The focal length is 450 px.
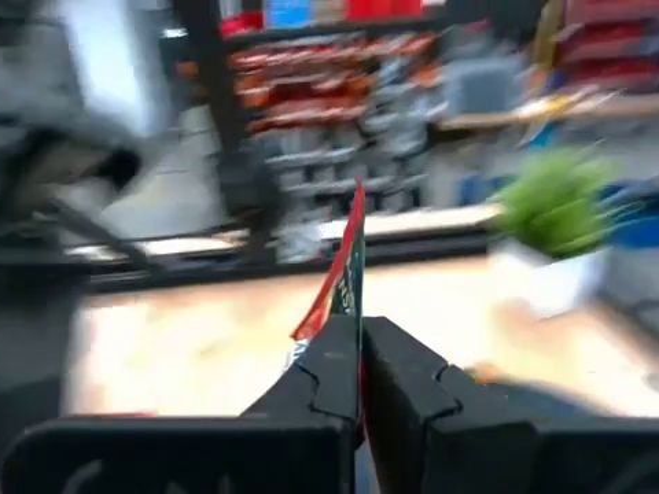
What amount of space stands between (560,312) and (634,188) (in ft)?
8.181

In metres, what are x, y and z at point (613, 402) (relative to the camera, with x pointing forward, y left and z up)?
(0.342, -0.214, -0.118)

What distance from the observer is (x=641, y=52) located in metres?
3.321

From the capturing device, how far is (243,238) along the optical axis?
586 millimetres

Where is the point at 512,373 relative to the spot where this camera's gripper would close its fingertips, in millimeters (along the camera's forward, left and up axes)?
(272, -149, -89)

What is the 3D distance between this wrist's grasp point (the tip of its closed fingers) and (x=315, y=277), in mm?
469

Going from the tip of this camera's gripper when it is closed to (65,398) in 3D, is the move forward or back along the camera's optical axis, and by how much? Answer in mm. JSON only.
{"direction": "forward", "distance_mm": 34}

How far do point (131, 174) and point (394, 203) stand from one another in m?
2.081

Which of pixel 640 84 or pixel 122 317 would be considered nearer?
pixel 122 317

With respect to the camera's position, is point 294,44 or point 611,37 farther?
point 611,37

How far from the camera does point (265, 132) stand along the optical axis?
6.912 ft

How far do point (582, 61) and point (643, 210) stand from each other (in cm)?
157.4

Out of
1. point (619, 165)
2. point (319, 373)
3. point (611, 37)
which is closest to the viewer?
point (319, 373)

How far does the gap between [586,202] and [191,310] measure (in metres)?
0.429

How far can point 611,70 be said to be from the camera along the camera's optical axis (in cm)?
327.7

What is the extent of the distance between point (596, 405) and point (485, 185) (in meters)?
2.199

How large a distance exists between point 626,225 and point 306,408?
8.617 feet

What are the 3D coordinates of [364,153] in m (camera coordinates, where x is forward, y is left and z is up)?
(2.115, -0.163, 0.444)

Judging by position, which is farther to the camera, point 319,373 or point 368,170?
point 368,170

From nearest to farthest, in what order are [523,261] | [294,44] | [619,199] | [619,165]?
1. [523,261]
2. [294,44]
3. [619,199]
4. [619,165]

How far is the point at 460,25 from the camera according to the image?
3463 mm

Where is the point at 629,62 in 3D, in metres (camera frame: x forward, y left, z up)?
(3.236, -2.134, 1.316)

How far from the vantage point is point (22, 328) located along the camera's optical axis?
0.468 ft

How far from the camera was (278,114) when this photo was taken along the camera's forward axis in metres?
2.065

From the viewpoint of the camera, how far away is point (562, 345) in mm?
410

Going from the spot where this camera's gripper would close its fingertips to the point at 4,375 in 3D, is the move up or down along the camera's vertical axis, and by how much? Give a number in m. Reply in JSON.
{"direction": "down", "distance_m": 0.020}

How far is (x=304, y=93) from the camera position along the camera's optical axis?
79.50 inches
